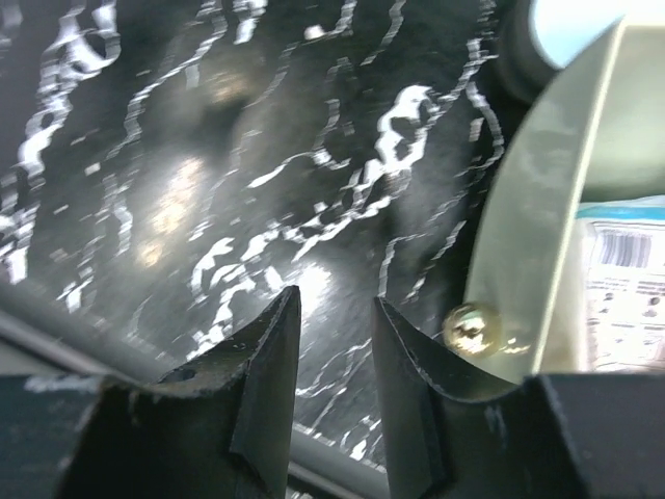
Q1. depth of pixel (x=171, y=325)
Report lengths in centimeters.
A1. 23.5

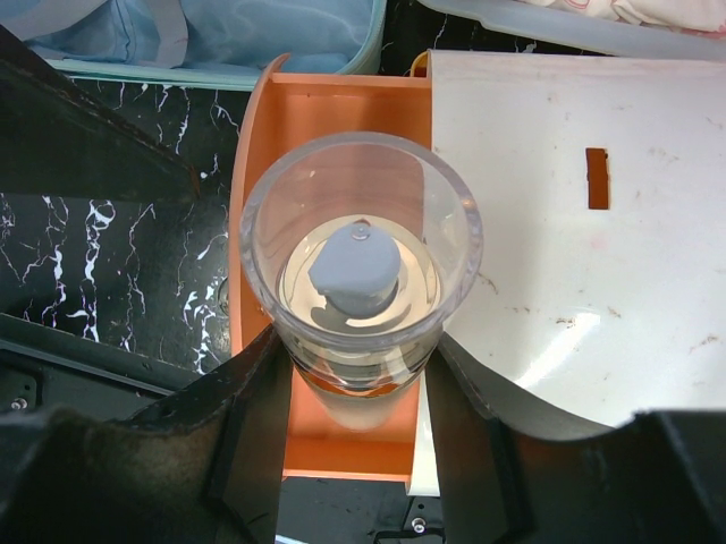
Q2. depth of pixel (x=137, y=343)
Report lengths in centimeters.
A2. 45.1

